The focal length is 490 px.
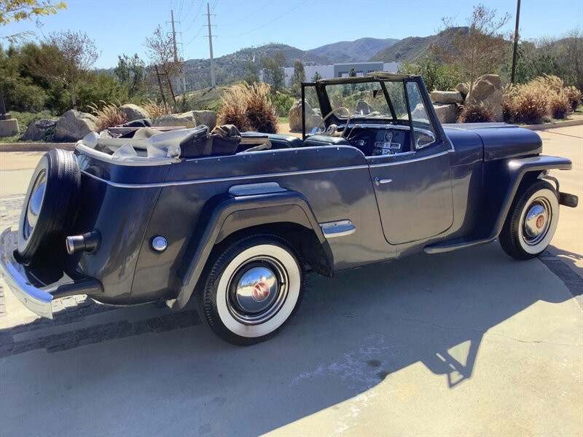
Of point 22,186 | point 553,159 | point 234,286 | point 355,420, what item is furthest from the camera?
point 22,186

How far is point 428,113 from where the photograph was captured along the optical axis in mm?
3951

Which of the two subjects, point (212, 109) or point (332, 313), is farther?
point (212, 109)

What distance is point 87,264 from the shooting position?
2.78 meters

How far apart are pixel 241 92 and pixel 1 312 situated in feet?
34.8

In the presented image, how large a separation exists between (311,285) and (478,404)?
5.88 ft

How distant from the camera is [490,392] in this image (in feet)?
9.02

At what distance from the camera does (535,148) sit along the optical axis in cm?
454

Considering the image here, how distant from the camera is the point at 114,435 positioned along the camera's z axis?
7.93 feet

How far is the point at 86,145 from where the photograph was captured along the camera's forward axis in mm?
3596

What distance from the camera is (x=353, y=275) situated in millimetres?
4367

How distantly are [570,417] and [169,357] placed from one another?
230 centimetres

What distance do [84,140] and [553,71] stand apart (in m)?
25.9

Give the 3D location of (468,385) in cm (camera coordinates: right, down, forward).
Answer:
(101, 96, 281)

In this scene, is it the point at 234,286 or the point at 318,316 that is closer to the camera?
the point at 234,286

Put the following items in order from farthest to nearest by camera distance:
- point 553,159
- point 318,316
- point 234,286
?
point 553,159 → point 318,316 → point 234,286

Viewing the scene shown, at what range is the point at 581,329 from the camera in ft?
11.2

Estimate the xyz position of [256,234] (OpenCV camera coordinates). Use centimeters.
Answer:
(-22, 10, 306)

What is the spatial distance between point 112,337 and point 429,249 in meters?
2.43

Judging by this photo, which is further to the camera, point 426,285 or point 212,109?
point 212,109

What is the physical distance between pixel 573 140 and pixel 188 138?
12.8 meters

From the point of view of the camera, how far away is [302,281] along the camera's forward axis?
3.31 m

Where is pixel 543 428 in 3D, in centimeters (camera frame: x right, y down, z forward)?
(127, 106, 248)
